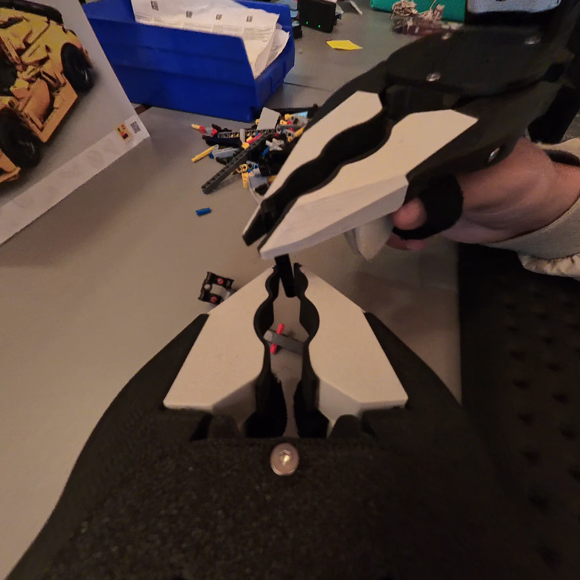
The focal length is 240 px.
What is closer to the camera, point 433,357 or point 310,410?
point 310,410

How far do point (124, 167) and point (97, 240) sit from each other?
13.2 centimetres

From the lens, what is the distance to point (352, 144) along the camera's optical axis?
0.12 metres

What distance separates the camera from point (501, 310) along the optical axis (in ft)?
0.64

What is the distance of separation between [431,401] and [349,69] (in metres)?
0.73

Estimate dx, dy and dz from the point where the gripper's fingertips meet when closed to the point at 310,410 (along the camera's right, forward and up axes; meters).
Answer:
(0.014, 0.016, -0.098)

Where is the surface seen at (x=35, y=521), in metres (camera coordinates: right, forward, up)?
(-0.142, 0.135, -0.129)

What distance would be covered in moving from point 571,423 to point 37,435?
0.34 m

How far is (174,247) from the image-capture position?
9.75 inches

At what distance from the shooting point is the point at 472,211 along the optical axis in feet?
0.49

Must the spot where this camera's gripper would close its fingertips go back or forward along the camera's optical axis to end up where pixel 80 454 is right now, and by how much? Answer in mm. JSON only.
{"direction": "back", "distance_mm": 99}

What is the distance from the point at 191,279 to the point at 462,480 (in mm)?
224

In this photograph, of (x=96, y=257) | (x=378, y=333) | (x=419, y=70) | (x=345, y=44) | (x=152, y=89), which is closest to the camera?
(x=378, y=333)

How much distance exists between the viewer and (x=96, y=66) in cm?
28.9

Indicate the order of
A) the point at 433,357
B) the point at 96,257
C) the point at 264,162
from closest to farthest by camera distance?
the point at 433,357
the point at 96,257
the point at 264,162

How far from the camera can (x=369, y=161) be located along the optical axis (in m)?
0.10

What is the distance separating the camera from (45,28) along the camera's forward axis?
0.24m

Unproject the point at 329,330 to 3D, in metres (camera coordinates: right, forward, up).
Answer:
(0.014, 0.087, -0.015)

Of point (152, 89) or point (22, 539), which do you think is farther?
point (152, 89)

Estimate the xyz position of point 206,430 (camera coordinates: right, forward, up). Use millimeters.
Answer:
(-21, 60, -35)

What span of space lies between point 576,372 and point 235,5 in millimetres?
666

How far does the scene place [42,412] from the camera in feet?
0.54

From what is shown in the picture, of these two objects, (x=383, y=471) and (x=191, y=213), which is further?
(x=191, y=213)

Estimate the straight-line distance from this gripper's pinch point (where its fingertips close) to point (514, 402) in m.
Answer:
0.17

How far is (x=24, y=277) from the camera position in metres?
0.22

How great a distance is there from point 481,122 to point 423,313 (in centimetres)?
15.3

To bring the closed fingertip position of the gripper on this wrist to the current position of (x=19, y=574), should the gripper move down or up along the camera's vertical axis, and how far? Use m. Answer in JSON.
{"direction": "down", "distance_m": 0.061}
